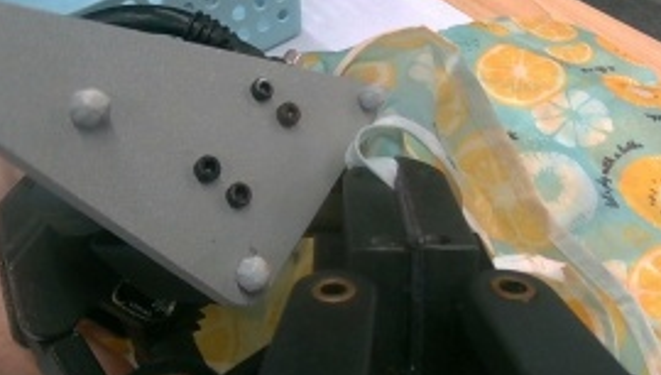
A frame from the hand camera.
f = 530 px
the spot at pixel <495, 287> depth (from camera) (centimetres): 7.2
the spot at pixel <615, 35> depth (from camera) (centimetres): 37.1
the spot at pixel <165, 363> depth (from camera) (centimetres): 6.1
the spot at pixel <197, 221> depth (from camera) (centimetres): 8.4
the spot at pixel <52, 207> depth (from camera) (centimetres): 12.4
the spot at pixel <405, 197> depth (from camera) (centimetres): 9.3
